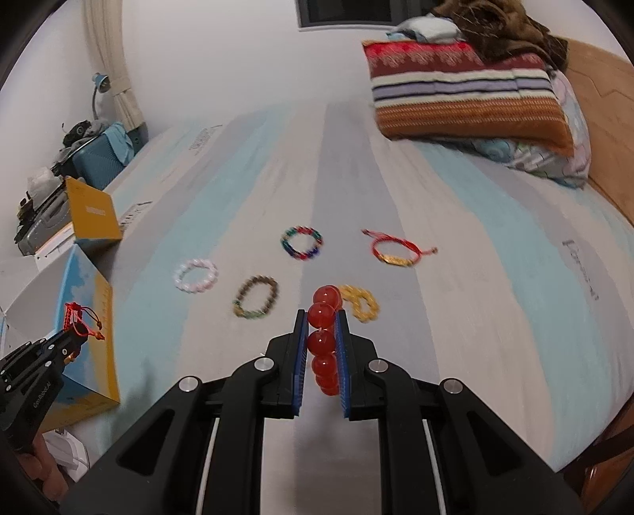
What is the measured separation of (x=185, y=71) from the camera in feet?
2.67

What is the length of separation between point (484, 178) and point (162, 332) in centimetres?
72.3

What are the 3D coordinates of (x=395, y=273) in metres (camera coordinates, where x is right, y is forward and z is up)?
(0.093, 0.307, -0.020)

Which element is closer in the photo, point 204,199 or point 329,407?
point 329,407

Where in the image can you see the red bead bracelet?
(323, 337)

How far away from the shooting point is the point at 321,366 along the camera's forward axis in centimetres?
11.1

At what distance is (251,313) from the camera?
0.903 ft

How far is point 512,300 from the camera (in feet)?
0.82

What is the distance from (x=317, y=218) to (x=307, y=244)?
68 millimetres

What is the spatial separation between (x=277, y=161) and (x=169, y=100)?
3.172 feet

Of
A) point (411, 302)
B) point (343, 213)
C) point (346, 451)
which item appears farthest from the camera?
point (343, 213)

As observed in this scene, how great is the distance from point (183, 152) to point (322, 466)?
1068 mm

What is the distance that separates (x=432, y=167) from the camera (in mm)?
540

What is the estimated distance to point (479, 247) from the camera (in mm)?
322

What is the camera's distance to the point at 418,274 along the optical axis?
30.2cm

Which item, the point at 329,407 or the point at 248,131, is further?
the point at 248,131

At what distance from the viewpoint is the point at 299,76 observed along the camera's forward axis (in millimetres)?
906

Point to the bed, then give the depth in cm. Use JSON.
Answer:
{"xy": [476, 277], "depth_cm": 28.5}

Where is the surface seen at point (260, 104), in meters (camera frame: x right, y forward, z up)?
(-0.309, 1.002, 0.757)
